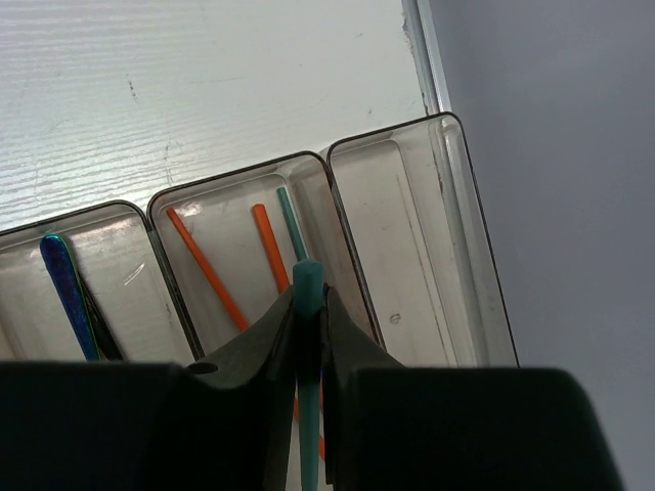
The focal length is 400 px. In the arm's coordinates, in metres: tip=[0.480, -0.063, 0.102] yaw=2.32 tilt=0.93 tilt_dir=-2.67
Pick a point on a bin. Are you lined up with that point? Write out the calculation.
Bin: pixel (338, 220)
Going straight down, the gripper lands at: (263, 278)
Error right in the picture ≈ 0.046 m
Error up in the picture ≈ 0.035 m
Picture right, in the arm's axes = (cos(yaw), sin(yaw)) = (cos(2.32), sin(2.32)) = (-0.681, 0.732)
Picture up, in the arm's axes = (-sin(yaw), cos(yaw)) = (-0.732, -0.681)
Move = error right × picture right + error up × picture up = 0.046 × (-0.681, 0.732) + 0.035 × (-0.732, -0.681) = (-0.057, 0.010) m
Goal = tip + move = (0.480, -0.063) + (-0.057, 0.010) = (0.423, -0.053) m
Length of the move = √((-0.057)² + 0.010²) = 0.058 m
Lined up (within 0.02 m)? 0.058 ≥ 0.02, so no
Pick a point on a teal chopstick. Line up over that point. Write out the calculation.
Teal chopstick: pixel (308, 278)
Going straight down, the gripper lands at: (263, 278)
Error right in the picture ≈ -0.010 m, after correcting for the viewing angle (in raw pixels, the point is right of the landing spot)
Error up in the picture ≈ 0.009 m
Picture right, in the arm's axes = (cos(yaw), sin(yaw)) = (cos(2.32), sin(2.32)) = (-0.681, 0.732)
Picture up, in the arm's axes = (-sin(yaw), cos(yaw)) = (-0.732, -0.681)
Move = error right × picture right + error up × picture up = -0.010 × (-0.681, 0.732) + 0.009 × (-0.732, -0.681) = (0.000, -0.013) m
Goal = tip + move = (0.480, -0.063) + (0.000, -0.013) = (0.480, -0.076) m
Length of the move = √(0.000² + (-0.013)²) = 0.013 m
Lined up to begin with (within 0.02 m)? 0.013 < 0.02, so yes
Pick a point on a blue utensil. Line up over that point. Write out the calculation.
Blue utensil: pixel (67, 292)
Going straight down, the gripper lands at: (263, 278)
Error right in the picture ≈ -0.097 m
Error up in the picture ≈ -0.005 m
Picture right, in the arm's axes = (cos(yaw), sin(yaw)) = (cos(2.32), sin(2.32)) = (-0.681, 0.732)
Picture up, in the arm's axes = (-sin(yaw), cos(yaw)) = (-0.732, -0.681)
Move = error right × picture right + error up × picture up = -0.097 × (-0.681, 0.732) + (-0.005) × (-0.732, -0.681) = (0.070, -0.068) m
Goal = tip + move = (0.480, -0.063) + (0.070, -0.068) = (0.550, -0.131) m
Length of the move = √(0.070² + (-0.068)²) = 0.098 m
Lined up to begin with (within 0.02 m)? 0.098 ≥ 0.02, so no
